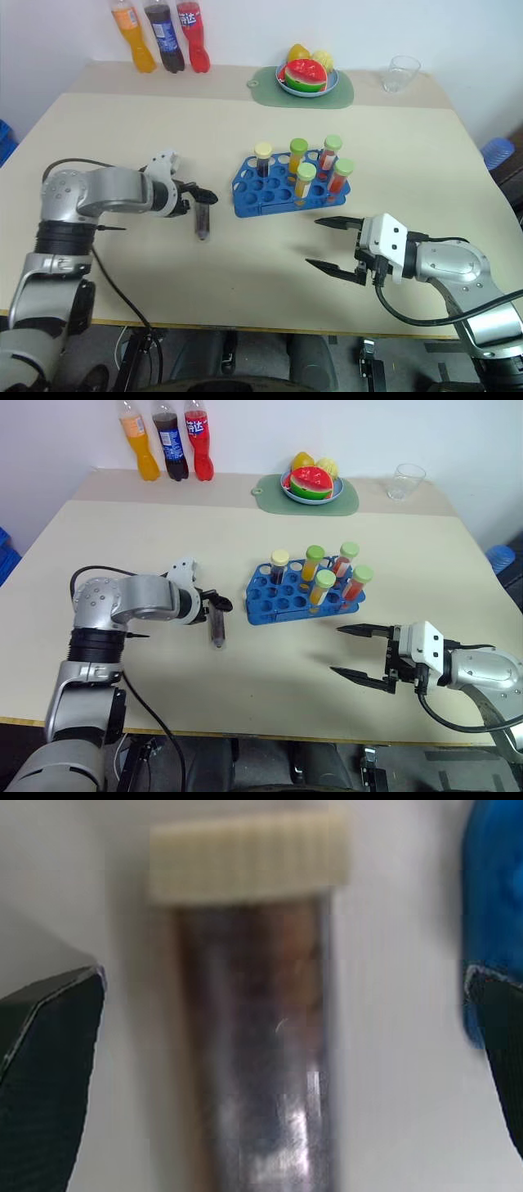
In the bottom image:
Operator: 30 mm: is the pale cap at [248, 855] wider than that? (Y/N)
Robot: N
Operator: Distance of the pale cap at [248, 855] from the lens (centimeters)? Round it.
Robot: 9
